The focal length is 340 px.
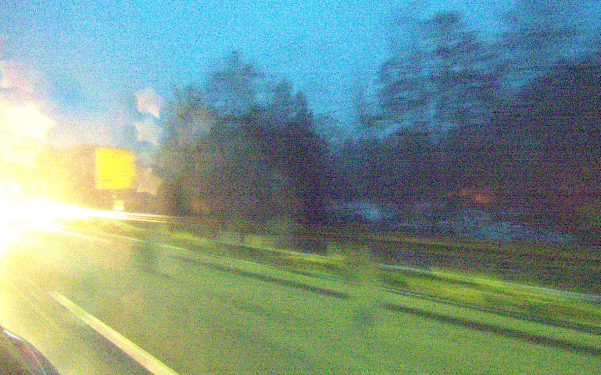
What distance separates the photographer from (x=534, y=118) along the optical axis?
23753mm

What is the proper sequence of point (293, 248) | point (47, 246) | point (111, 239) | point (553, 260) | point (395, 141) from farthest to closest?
point (293, 248) > point (395, 141) > point (111, 239) > point (47, 246) > point (553, 260)

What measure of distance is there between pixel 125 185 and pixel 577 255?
18801mm

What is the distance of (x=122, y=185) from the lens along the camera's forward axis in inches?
703

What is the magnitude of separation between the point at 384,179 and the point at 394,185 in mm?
2057

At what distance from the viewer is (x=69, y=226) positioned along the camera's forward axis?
17105 millimetres

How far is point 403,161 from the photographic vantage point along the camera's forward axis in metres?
33.3

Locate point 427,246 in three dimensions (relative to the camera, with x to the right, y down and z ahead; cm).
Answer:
(210, 94, 552)

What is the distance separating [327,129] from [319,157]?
17960mm

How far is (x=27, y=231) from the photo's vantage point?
50.0ft

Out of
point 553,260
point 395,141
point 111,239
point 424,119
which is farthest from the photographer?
point 424,119

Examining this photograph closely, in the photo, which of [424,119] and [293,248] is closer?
[424,119]

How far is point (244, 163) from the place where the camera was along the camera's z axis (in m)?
36.0

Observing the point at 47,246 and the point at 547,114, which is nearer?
the point at 47,246

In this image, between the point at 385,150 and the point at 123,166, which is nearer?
the point at 123,166

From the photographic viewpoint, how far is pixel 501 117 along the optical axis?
890 inches

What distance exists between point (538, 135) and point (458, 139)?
12.0 metres

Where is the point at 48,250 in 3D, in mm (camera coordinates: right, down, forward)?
(-7156, 1736, 9580)

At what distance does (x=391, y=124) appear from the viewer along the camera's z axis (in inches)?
1354

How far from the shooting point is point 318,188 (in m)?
67.9

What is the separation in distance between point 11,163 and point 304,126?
32.4m

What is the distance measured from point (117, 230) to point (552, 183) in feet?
104

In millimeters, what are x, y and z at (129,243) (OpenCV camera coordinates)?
(-5401, 1723, 10666)
